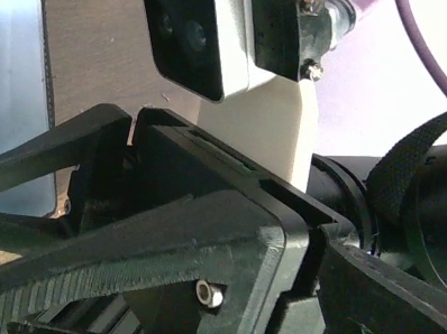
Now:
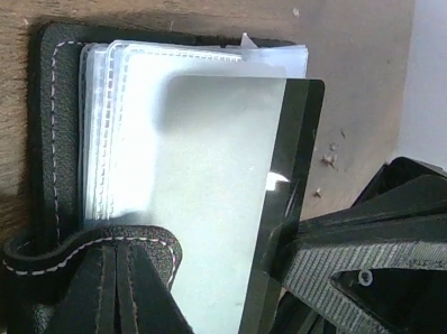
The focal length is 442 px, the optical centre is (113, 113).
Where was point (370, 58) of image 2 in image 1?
hidden
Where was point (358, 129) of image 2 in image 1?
[190, 93]
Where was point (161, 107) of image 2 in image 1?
out of view
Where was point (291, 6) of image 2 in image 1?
out of view
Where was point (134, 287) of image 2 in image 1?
on the gripper
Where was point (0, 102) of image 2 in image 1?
out of view
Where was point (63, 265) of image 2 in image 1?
moved
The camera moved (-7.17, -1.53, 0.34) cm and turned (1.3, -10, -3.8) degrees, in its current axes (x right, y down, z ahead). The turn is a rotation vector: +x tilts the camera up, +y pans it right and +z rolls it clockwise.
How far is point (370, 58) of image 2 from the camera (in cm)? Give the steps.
Same point in image 1: hidden, so can't triangulate
Depth ≈ 36.5 cm
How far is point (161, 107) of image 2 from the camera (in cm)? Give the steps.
Same point in image 1: out of view, so can't triangulate
Depth ≈ 10.1 cm
